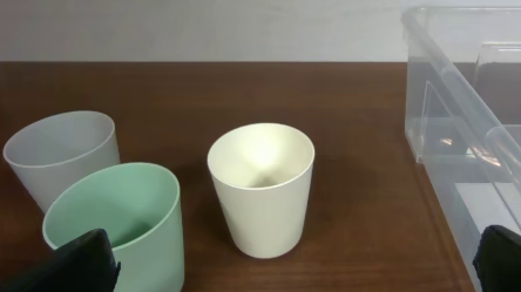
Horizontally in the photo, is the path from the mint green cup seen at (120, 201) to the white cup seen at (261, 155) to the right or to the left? right
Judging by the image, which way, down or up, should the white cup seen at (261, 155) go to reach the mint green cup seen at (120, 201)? down
